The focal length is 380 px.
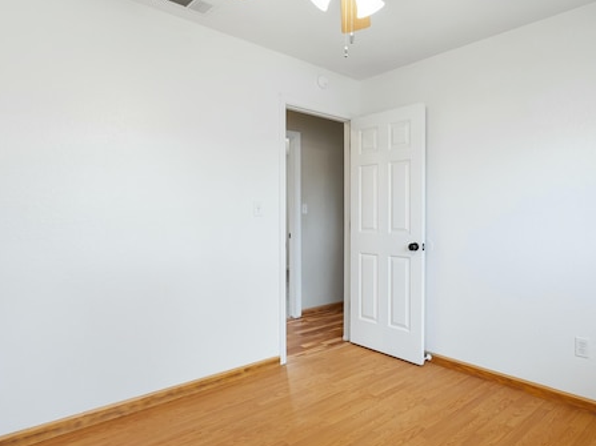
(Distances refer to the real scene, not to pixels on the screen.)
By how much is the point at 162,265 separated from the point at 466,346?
2241 millimetres

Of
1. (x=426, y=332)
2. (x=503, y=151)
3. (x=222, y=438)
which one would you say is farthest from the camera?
(x=426, y=332)

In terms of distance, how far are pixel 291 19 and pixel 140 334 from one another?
7.17ft

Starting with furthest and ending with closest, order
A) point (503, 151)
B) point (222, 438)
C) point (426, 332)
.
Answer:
1. point (426, 332)
2. point (503, 151)
3. point (222, 438)

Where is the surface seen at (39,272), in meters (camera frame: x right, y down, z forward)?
(-1.33, 0.25, 2.11)

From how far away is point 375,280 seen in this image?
3.29m

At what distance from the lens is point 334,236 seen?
15.7 feet

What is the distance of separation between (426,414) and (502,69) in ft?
7.65

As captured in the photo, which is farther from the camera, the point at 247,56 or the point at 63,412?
the point at 247,56

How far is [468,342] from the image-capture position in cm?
279

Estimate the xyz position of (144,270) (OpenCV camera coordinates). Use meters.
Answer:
(-0.92, 0.29, 2.42)

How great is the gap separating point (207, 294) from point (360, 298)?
1414 millimetres

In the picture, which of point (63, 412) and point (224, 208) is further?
point (224, 208)

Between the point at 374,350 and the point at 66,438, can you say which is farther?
the point at 374,350

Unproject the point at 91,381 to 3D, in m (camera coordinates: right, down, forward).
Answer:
(-1.15, 0.89, 2.27)

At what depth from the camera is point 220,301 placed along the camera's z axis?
8.99 feet

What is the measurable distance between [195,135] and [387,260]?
5.91 feet

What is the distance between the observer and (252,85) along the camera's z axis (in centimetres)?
286

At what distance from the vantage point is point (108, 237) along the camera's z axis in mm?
2309

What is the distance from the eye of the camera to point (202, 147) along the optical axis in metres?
2.65

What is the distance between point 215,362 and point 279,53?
2.35m

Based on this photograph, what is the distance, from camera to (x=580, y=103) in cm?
218

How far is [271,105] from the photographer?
2962 mm
